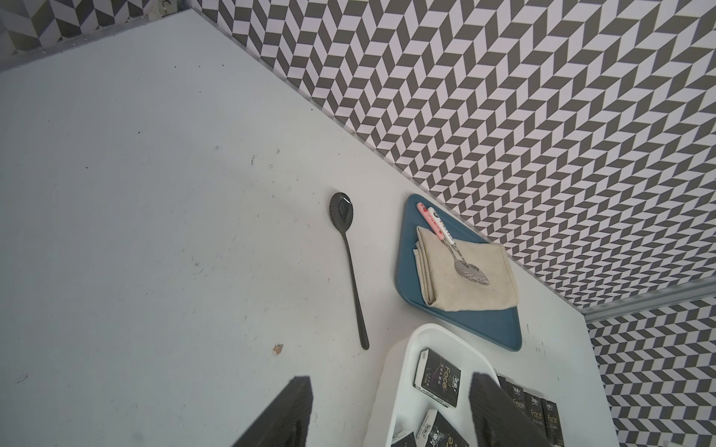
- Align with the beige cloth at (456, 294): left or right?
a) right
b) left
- a
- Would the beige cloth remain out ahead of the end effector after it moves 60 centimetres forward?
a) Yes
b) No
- b
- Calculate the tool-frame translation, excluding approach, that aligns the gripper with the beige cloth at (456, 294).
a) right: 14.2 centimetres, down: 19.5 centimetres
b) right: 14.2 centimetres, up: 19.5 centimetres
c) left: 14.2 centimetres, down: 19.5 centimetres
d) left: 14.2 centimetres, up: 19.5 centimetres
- a
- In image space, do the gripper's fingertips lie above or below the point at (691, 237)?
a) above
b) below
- b
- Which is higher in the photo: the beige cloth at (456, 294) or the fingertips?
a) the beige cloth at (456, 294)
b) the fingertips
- a
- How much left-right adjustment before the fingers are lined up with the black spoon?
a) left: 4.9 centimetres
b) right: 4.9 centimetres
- a
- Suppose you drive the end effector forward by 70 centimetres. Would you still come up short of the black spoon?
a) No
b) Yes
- a
